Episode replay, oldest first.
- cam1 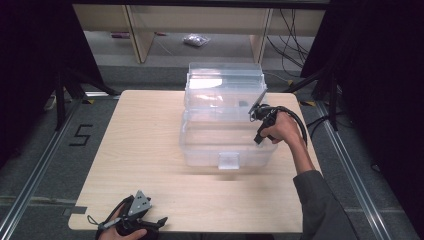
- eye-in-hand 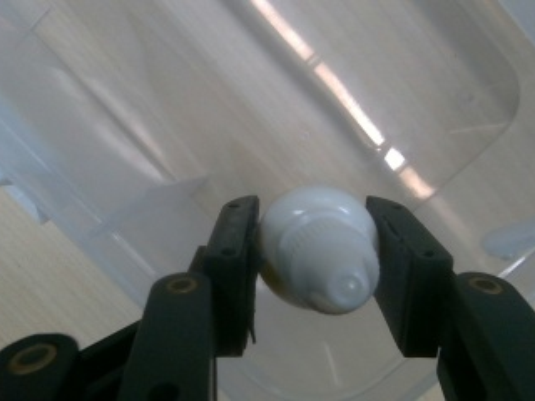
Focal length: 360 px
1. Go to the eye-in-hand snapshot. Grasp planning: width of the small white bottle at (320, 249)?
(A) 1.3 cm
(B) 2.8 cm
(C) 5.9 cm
(B) 2.8 cm
